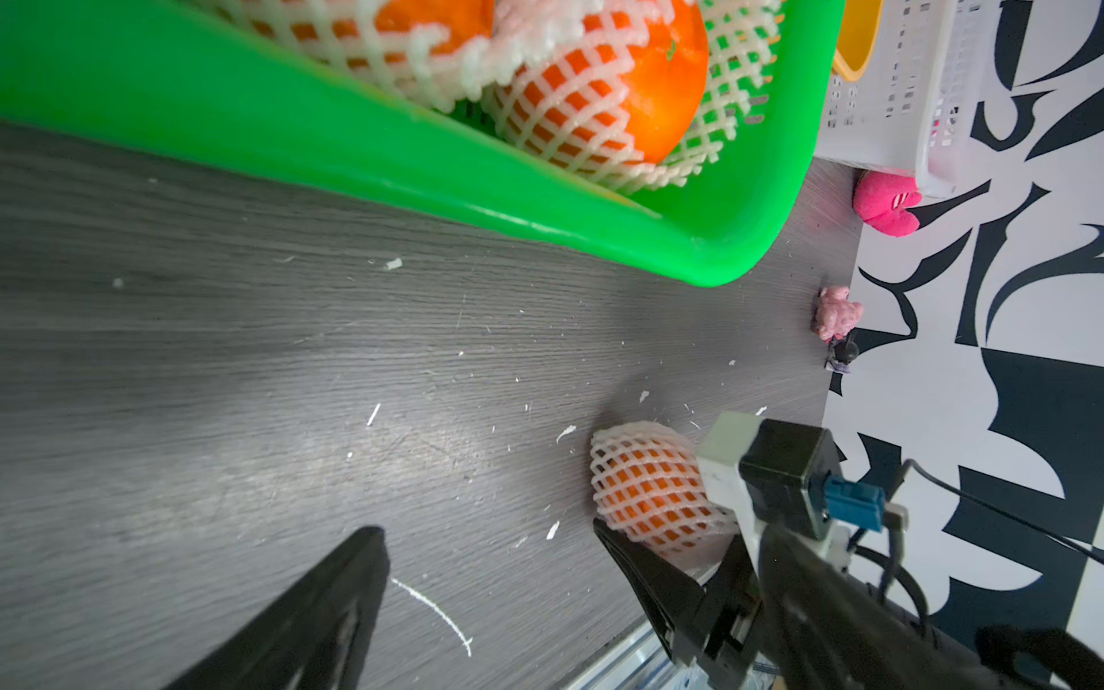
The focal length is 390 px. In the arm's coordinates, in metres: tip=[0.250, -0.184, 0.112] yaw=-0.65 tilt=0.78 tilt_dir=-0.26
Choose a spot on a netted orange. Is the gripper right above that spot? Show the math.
Netted orange: pixel (648, 483)
Going straight down, the gripper lands at: (409, 423)
Error right in the picture ≈ 0.118 m
Error up in the picture ≈ -0.057 m
Picture right, in the arm's axes = (cos(yaw), sin(yaw)) = (cos(-0.65), sin(-0.65)) = (0.796, -0.605)
Picture up, in the arm's axes = (-sin(yaw), cos(yaw)) = (0.605, 0.796)
Move = error right · picture right + error up · picture up = 0.118 · (0.796, -0.605) + (-0.057) · (0.605, 0.796) = (0.059, -0.117) m
Goal = tip + move = (0.250, -0.184) + (0.059, -0.117) = (0.309, -0.301) m
Length of the move = √(0.059² + (-0.117)²) = 0.131 m
Lined up (within 0.02 m)? 0.131 ≥ 0.02, so no
